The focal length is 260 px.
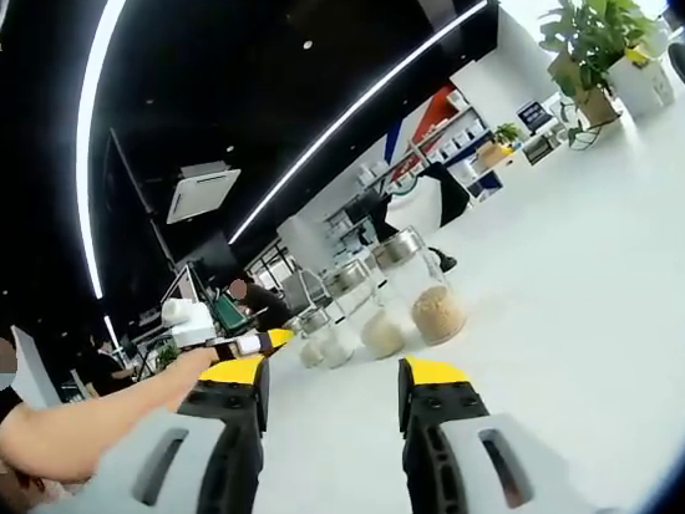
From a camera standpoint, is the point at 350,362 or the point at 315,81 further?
the point at 315,81

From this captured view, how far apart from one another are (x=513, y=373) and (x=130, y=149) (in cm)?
333.5

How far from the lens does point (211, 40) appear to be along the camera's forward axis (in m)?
1.592

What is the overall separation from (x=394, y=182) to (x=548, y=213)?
5174 millimetres

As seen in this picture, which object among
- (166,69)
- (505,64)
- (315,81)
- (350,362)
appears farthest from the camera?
(505,64)

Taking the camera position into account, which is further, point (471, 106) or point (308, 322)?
point (471, 106)

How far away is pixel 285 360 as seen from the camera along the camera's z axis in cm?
58.1

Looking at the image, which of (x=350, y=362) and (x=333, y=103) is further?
(x=333, y=103)

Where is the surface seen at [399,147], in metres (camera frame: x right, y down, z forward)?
(1.200, -2.270, 5.055)

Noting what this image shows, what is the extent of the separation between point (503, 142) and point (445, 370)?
3195mm

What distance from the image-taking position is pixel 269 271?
603.4cm

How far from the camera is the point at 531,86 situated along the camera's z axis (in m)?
3.054

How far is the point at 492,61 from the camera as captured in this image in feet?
10.935

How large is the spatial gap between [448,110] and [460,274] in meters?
5.105

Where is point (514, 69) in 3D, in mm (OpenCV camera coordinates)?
(3301, -3427, 3144)

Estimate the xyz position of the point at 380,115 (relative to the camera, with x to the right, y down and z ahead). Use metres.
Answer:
(0.783, -2.817, 4.657)

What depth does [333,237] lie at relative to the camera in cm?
601.3

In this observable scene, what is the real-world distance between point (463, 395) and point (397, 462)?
11.6cm

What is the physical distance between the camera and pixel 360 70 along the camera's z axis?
3.031 meters

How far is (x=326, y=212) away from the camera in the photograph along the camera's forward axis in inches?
238.04

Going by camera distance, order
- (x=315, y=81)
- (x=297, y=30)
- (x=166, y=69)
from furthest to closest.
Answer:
(x=315, y=81)
(x=297, y=30)
(x=166, y=69)

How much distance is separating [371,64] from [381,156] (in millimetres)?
2406

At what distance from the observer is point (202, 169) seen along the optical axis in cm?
275.6
